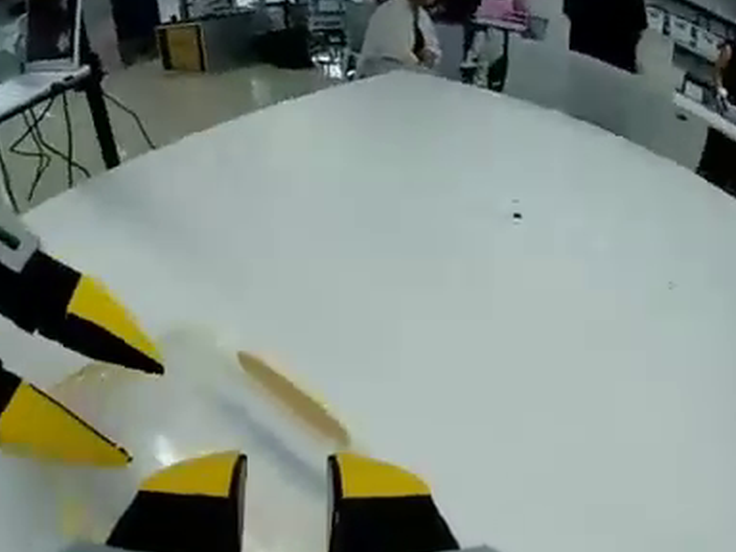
How far does the camera sit from pixel 246,91?

3033 millimetres

Let me check the distance from pixel 194,365 to pixel 184,230.

176 millimetres

Distance from pixel 520,71 to pixel 539,2?

2673 millimetres

Estimate the camera's range to pixel 520,71.

860 millimetres

Does pixel 257,303 appear closer to the camera than pixel 194,365 in this picture? Yes or no?

no

